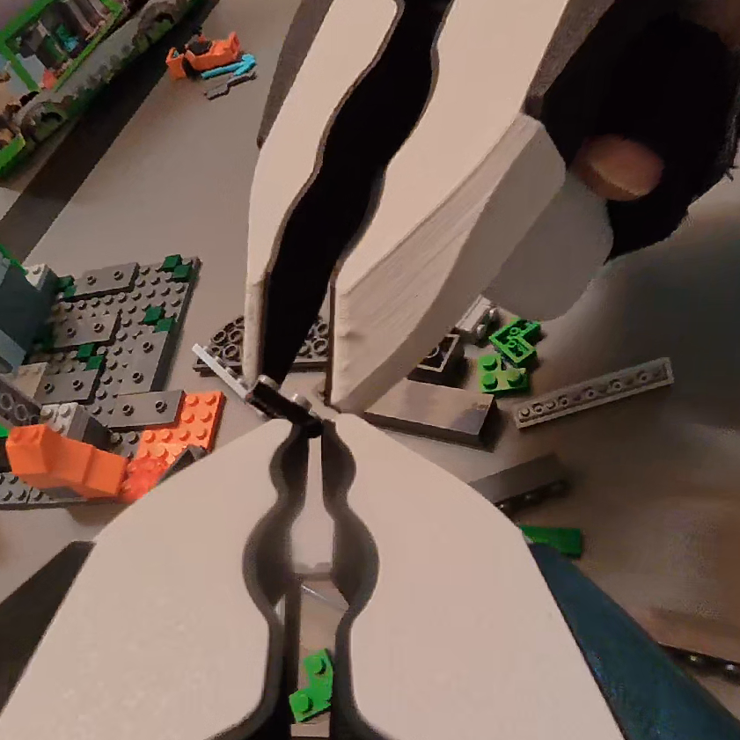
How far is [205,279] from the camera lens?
334 millimetres

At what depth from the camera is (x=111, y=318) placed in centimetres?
32.6

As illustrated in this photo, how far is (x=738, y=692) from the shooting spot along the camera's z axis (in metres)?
0.17

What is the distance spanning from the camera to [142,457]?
27.1 centimetres

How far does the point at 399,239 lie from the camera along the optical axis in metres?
0.12

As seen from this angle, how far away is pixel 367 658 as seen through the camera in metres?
0.07
